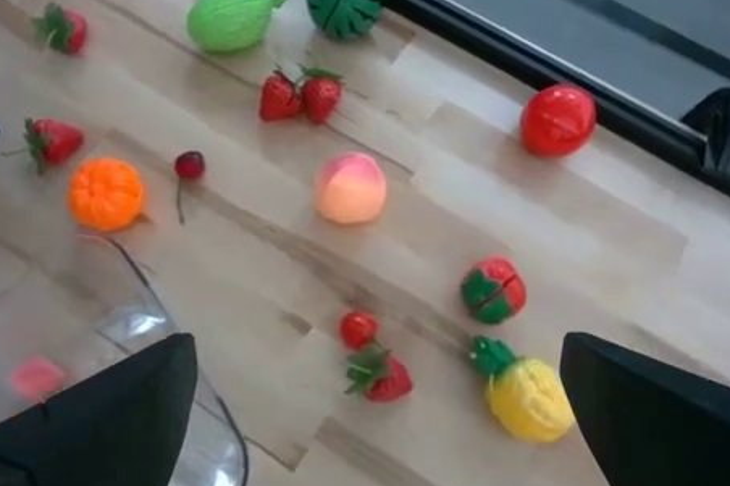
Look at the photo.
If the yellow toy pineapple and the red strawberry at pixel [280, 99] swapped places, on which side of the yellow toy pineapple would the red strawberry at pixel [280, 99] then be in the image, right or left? right
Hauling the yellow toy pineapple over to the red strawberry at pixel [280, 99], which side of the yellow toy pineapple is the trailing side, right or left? right
